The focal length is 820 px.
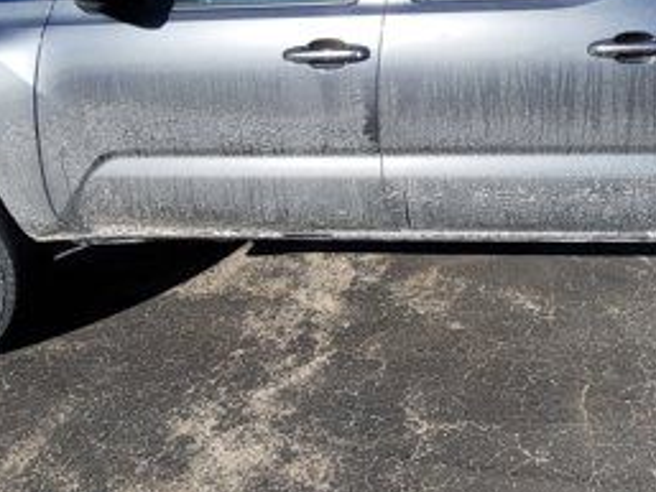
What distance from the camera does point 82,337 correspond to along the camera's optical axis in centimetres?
386

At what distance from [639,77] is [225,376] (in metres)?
1.97

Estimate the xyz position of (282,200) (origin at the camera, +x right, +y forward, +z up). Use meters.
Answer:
(-0.16, 3.23, 0.18)

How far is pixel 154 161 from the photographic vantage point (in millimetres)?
3309

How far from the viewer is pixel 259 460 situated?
2.92 m

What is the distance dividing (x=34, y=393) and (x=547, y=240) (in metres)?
2.01

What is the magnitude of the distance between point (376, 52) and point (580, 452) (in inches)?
61.4

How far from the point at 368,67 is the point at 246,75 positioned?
460 millimetres

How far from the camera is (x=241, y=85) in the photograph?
3.11 m

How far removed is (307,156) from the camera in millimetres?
3152

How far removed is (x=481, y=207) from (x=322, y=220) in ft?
2.01

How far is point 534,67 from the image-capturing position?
2.80m

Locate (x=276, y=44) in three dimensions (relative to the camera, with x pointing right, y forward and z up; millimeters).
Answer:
(-182, 3038, 747)

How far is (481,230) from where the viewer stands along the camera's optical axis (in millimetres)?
3113

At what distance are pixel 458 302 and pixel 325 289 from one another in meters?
0.67

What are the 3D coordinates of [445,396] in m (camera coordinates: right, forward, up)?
(0.45, 3.13, -0.55)

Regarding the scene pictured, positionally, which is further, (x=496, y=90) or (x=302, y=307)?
(x=302, y=307)

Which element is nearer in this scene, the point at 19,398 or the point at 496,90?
the point at 496,90

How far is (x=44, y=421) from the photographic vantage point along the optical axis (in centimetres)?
329

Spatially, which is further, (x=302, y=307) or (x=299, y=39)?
(x=302, y=307)

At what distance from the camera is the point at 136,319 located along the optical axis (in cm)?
398
